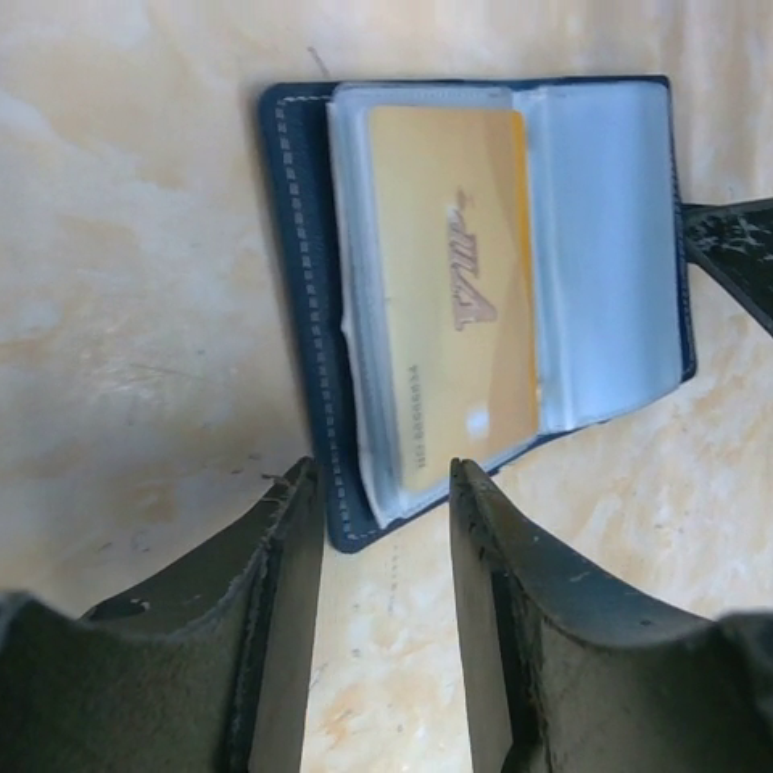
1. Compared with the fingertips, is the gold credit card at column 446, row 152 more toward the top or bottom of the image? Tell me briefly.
The gold credit card at column 446, row 152 is closer to the top edge than the fingertips.
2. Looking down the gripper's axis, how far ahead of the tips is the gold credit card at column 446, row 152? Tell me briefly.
Approx. 6.4 cm.
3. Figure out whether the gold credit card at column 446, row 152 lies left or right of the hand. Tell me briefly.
Right, I think.
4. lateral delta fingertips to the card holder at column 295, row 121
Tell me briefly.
Should be 1.8 cm left.
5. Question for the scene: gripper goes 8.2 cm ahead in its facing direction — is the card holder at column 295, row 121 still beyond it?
No.
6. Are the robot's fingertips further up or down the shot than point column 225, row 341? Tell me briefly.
The robot's fingertips are further down in the shot.
